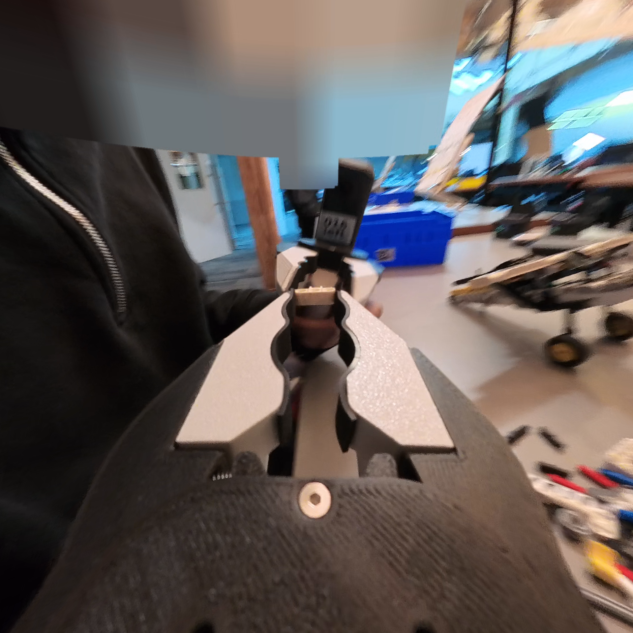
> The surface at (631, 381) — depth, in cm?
23.0 cm
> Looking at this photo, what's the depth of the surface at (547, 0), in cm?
424.9 cm
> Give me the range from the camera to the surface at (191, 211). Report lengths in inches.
176.3 in
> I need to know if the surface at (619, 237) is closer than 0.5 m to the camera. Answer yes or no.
Yes
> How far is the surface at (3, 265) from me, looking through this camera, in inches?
5.4 in
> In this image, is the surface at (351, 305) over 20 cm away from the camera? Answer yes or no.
No
